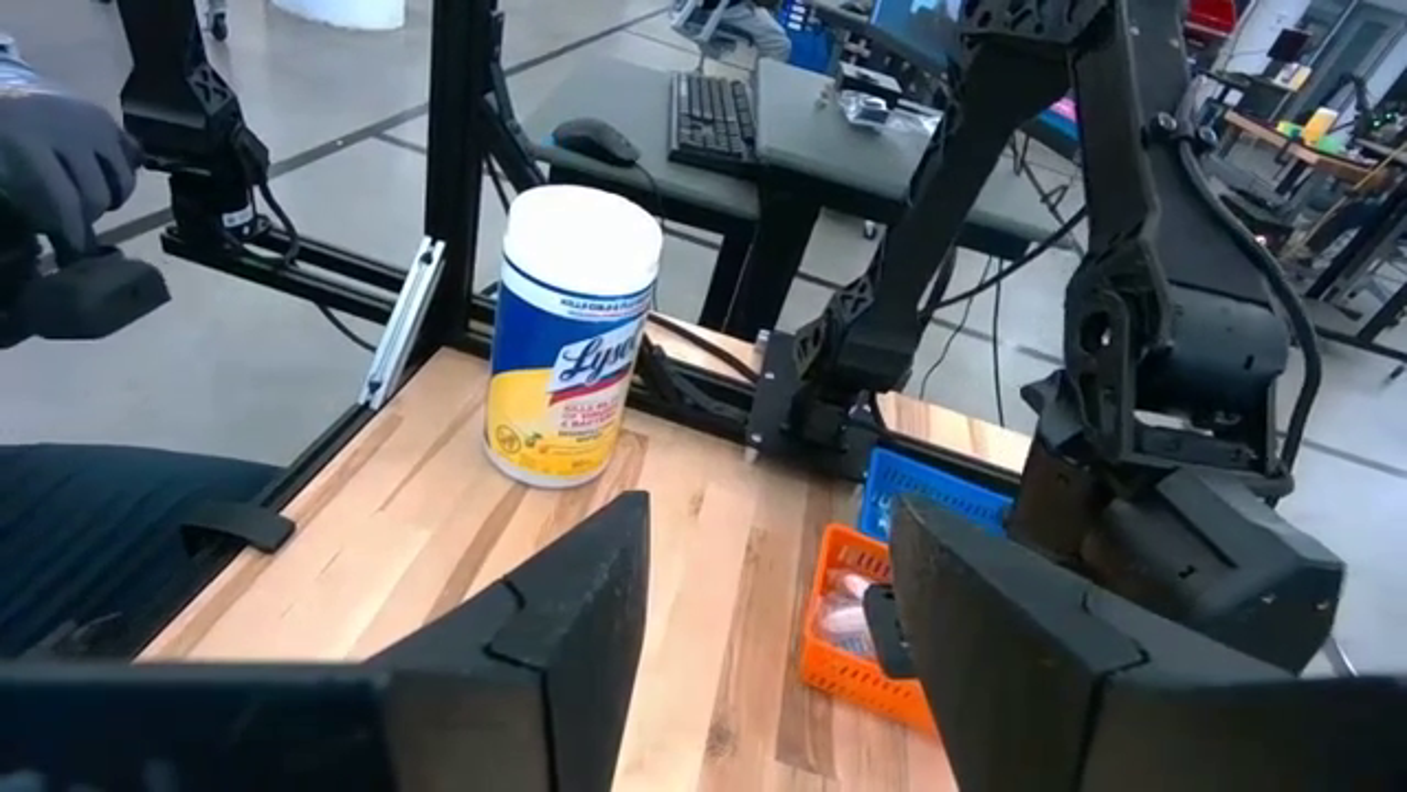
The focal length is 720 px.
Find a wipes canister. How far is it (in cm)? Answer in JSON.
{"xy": [583, 240], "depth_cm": 45.9}
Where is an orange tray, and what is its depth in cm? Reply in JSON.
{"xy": [838, 672], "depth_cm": 46.3}
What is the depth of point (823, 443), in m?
0.66
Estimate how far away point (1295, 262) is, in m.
4.18
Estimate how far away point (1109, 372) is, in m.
0.28
